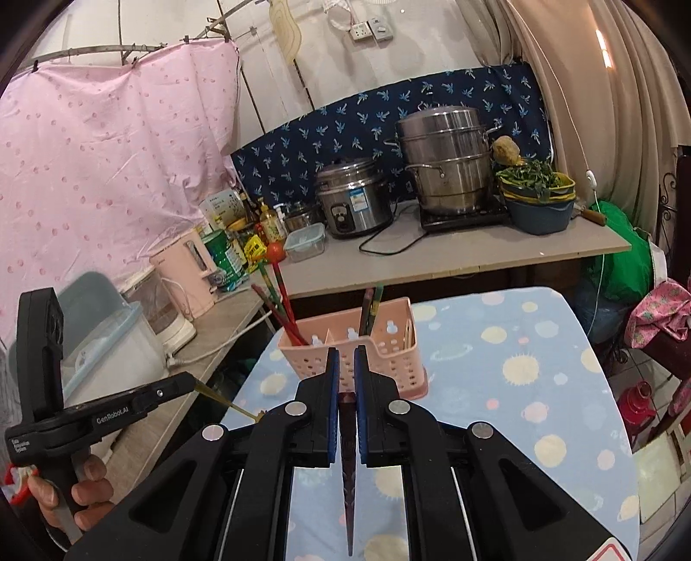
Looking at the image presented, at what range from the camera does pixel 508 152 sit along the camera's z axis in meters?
0.658

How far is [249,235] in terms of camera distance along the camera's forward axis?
1.040 meters

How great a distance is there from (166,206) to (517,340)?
1.117 meters

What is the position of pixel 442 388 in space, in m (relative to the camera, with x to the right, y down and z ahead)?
(0.143, 0.148, 0.366)

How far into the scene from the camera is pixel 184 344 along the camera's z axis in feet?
1.968

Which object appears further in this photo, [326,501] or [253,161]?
[253,161]

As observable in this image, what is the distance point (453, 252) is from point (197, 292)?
73.8 centimetres

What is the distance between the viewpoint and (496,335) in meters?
0.410

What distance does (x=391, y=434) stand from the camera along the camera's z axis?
70mm

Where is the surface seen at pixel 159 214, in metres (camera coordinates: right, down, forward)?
(-0.671, -0.271, 0.754)

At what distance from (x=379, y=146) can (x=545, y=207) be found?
0.700 m

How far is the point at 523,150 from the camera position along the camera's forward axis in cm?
75.2

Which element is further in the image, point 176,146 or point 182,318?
point 176,146

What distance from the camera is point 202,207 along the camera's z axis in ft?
3.377

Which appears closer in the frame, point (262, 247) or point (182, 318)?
point (182, 318)

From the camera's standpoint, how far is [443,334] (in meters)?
0.462

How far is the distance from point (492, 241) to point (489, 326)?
308 millimetres
